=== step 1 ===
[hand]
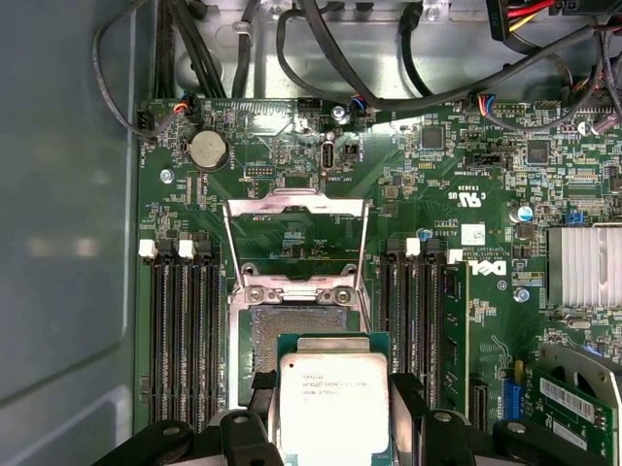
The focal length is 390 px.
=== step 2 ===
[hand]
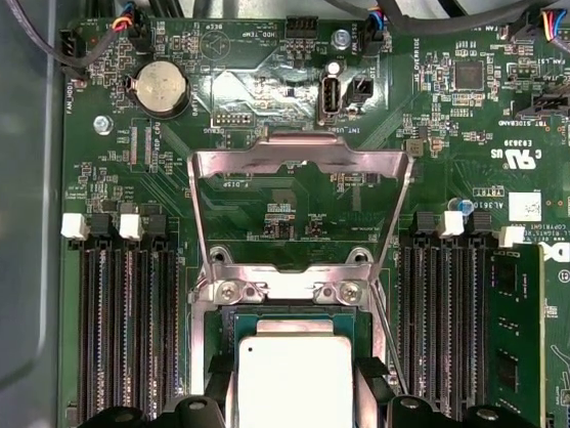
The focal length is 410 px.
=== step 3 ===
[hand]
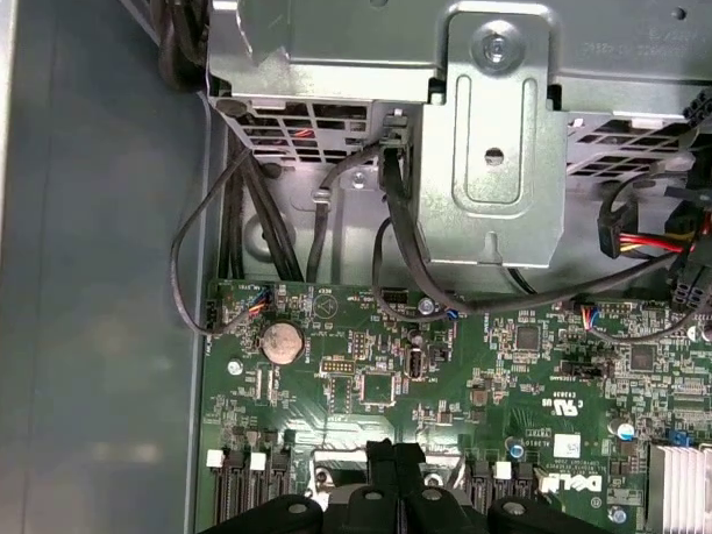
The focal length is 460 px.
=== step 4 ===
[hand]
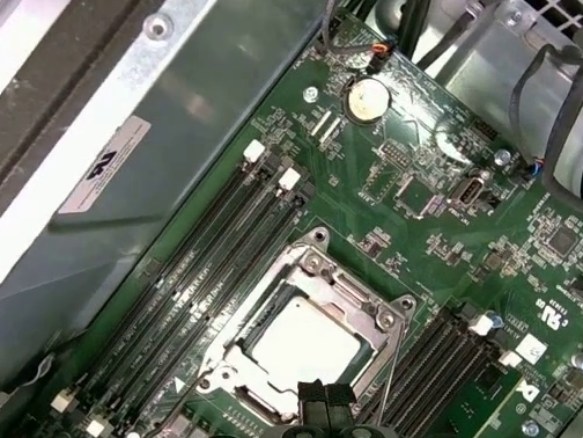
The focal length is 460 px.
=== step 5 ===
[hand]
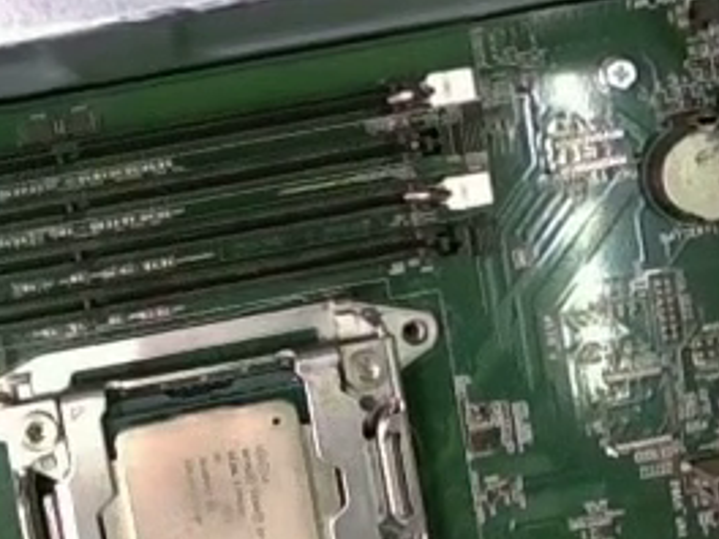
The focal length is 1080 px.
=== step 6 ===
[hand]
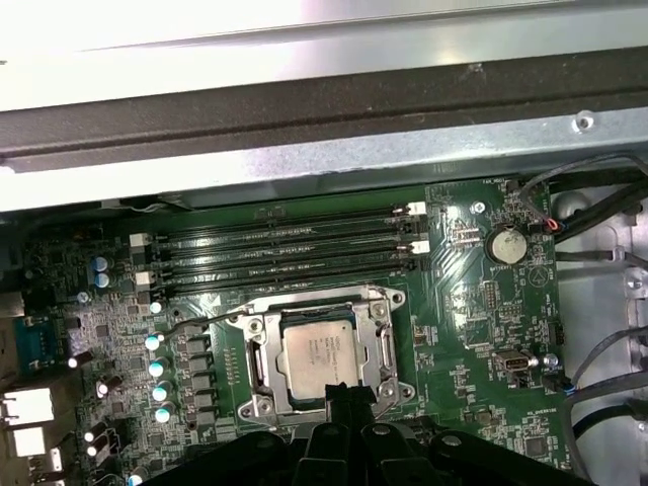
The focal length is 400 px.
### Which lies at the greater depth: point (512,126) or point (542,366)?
The farther one is point (542,366).

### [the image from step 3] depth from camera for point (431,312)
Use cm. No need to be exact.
Roughly 23 centimetres from the viewpoint.

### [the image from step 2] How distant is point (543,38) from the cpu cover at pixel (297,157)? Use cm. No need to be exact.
Roughly 11 centimetres.

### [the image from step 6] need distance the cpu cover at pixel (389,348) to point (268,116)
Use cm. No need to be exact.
It's about 18 centimetres.

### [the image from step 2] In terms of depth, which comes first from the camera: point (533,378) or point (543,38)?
Closer: point (533,378)

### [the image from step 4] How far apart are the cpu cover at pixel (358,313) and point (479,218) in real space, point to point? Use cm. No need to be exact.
roughly 8 centimetres

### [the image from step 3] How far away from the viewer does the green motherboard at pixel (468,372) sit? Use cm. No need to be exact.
Approximately 23 centimetres.

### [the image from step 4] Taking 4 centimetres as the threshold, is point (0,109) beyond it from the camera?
Yes

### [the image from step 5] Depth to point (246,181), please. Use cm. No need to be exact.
Estimated at 22 centimetres.

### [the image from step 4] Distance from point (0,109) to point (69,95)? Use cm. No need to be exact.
The distance is about 1 centimetre.

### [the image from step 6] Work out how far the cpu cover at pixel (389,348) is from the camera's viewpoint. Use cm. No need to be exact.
Close to 23 centimetres.

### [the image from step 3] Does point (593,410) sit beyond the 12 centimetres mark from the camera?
Yes

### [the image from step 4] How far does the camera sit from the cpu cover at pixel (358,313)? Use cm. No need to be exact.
22 centimetres, roughly.

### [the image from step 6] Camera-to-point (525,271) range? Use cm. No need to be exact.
Point (525,271) sits about 23 centimetres away.

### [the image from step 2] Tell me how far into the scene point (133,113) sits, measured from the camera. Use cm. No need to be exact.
About 16 centimetres from the camera.

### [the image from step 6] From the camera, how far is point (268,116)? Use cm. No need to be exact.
Estimated at 8 centimetres.

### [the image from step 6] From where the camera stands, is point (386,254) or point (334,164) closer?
It looks like point (334,164) is nearer.

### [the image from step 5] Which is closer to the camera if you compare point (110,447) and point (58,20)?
Looks like point (58,20).

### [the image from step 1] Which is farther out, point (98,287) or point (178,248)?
Point (178,248) is farther.

